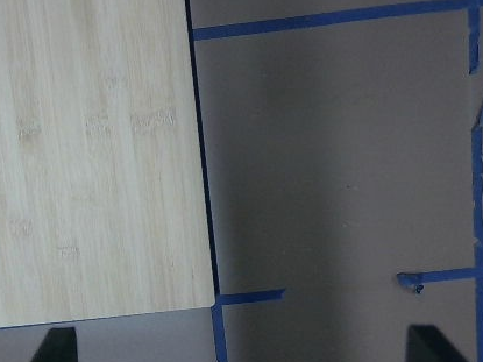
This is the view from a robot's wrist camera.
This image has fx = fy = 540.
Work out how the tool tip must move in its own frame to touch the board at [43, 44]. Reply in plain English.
Using the gripper's own axes, the move from the fingertips to the board is 14.0 centimeters left, 10.8 centimeters up and 29.8 centimeters forward.
